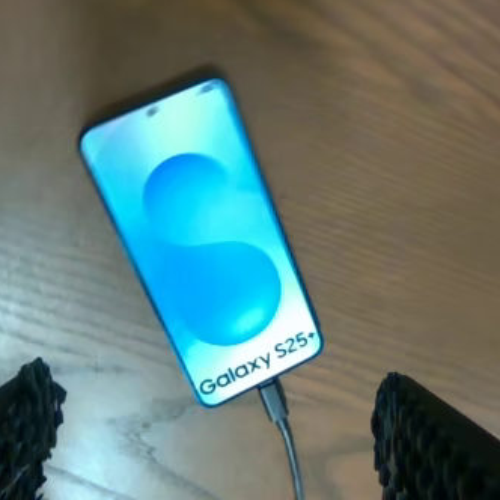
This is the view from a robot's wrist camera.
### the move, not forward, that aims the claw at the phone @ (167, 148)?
Move 22 mm to the left and 6 mm up.

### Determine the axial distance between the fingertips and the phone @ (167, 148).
150 mm ahead.

